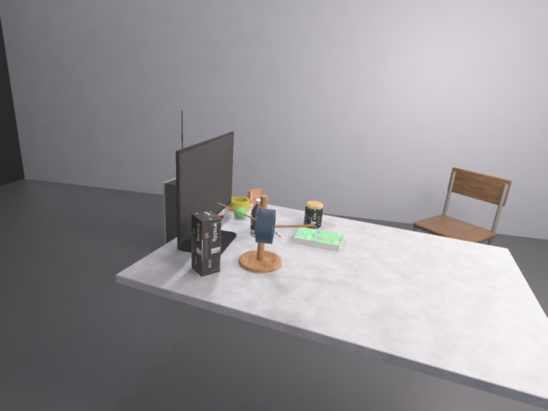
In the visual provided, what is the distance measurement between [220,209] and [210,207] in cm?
11.2

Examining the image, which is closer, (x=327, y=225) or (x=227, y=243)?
(x=227, y=243)

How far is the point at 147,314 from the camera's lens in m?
2.244

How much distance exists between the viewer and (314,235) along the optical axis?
4.931 ft

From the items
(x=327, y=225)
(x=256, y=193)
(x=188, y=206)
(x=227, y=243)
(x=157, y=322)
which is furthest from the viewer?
(x=157, y=322)

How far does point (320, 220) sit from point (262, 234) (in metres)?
0.643

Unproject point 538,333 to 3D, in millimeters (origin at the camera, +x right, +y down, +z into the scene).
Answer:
(729, 355, 1024)

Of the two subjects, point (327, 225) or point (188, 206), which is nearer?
point (188, 206)

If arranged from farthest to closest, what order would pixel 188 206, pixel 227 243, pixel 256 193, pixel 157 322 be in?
pixel 157 322
pixel 256 193
pixel 227 243
pixel 188 206

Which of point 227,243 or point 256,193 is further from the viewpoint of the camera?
point 256,193

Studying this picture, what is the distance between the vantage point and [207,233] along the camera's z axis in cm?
114.9

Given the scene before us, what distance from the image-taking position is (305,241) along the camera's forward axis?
57.70 inches

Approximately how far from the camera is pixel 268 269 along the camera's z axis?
4.058ft

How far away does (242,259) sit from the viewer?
1285mm

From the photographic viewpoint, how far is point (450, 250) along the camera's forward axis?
1523 millimetres

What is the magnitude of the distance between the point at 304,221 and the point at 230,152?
446mm

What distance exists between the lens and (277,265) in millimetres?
1266

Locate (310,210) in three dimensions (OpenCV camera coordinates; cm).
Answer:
(15.9, 2.2, 161.3)

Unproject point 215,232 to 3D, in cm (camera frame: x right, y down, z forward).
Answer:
(-18.4, 8.5, 116.6)

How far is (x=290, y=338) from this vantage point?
2.121 meters

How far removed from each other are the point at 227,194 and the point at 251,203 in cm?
28.9

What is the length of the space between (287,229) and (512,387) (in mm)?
968

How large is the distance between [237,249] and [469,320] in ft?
2.586
